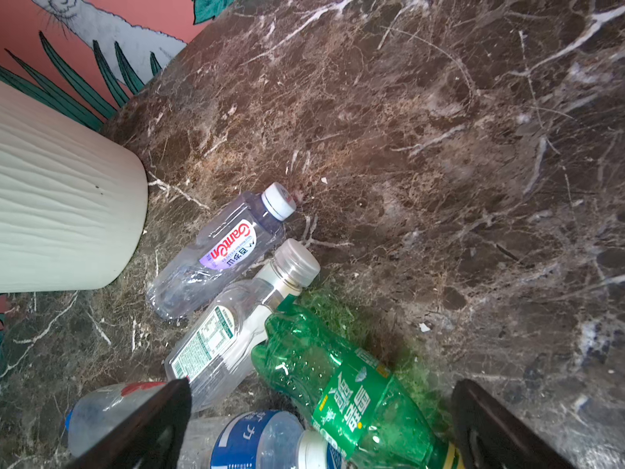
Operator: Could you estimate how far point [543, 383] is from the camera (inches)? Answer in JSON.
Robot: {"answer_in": 6.5}
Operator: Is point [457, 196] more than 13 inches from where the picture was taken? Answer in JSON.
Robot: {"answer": false}
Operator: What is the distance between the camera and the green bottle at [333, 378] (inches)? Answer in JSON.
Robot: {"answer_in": 6.7}
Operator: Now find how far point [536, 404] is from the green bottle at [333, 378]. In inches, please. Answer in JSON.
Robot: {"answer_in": 5.3}
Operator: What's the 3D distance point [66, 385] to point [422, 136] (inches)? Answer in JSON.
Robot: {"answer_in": 23.5}
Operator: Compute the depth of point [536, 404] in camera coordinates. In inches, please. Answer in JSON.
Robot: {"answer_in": 6.5}
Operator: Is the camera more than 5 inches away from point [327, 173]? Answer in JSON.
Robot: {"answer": true}
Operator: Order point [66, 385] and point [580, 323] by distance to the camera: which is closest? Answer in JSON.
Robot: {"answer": "point [580, 323]"}
